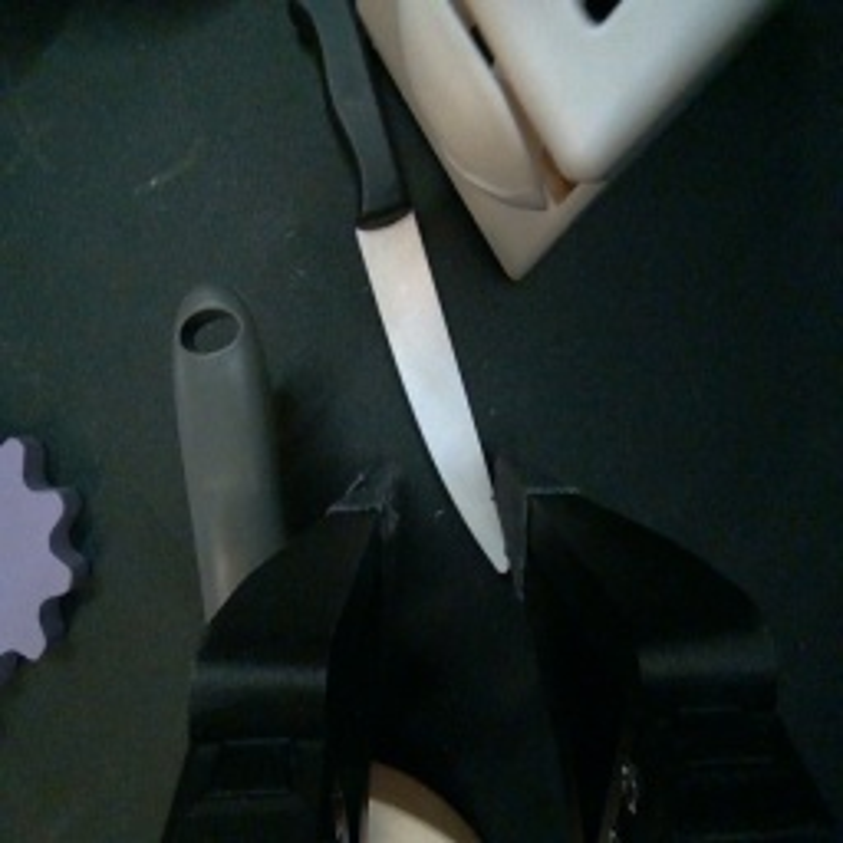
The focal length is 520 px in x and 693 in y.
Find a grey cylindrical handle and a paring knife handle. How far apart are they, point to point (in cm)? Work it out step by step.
Grey cylindrical handle: at (225, 400), depth ≈ 11.7 cm
Paring knife handle: at (353, 97), depth ≈ 14.2 cm
Offset in the image plane ≈ 6.8 cm
Depth offset = 14.2 - 11.7 = 2.5 cm
Distance = √(offset in the image plane² + depth offset²) = √(6.8² + 2.5²) = 7.2 cm
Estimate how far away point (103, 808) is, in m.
0.140
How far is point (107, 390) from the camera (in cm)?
14.2
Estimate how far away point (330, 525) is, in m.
0.105
